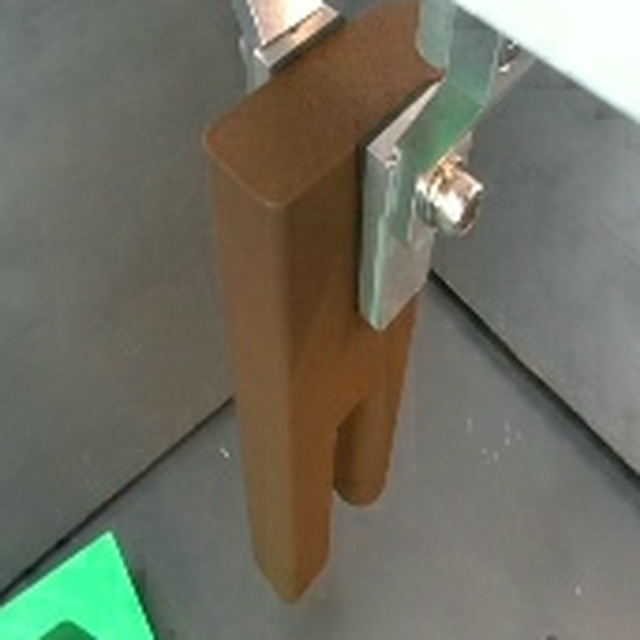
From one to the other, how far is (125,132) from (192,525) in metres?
0.176

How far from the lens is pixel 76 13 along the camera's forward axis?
1.061 ft

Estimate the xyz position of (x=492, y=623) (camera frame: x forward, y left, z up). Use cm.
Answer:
(32.1, -9.7, -12.8)

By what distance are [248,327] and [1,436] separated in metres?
0.234

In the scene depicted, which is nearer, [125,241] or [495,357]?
[125,241]

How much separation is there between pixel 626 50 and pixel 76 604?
27.7cm

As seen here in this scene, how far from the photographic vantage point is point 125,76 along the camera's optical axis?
33.7 centimetres

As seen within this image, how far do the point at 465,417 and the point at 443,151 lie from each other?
0.296 m

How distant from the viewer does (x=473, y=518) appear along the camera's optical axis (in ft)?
1.154

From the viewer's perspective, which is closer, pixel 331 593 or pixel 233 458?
pixel 331 593

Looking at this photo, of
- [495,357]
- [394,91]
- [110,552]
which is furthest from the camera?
[495,357]

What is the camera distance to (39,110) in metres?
0.314

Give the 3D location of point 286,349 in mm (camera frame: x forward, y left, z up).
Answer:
(130, 7, -5)

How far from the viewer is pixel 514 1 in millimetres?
70

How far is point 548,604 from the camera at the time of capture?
0.328m

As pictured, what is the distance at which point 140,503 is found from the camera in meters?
0.345

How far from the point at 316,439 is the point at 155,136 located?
23.4 cm

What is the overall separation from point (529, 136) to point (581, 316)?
0.102m

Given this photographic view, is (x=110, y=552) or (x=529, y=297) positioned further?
(x=529, y=297)

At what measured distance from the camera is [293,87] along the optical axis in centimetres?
12.1

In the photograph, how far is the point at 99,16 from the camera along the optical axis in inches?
12.97

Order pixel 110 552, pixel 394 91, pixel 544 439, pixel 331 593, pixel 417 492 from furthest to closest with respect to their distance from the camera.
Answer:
1. pixel 544 439
2. pixel 417 492
3. pixel 331 593
4. pixel 110 552
5. pixel 394 91

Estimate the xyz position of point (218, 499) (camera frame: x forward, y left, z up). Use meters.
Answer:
(0.350, 0.061, -0.082)
